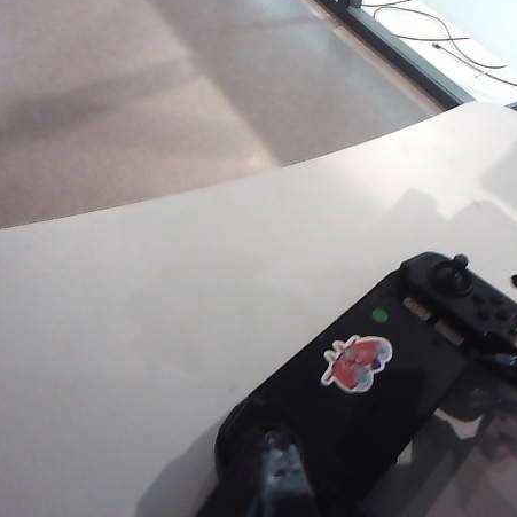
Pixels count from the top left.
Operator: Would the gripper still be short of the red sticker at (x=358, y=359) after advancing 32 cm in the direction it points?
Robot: No
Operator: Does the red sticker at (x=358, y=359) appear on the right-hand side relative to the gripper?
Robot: Yes
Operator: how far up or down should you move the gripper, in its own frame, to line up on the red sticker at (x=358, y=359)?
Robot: 13.2 cm down
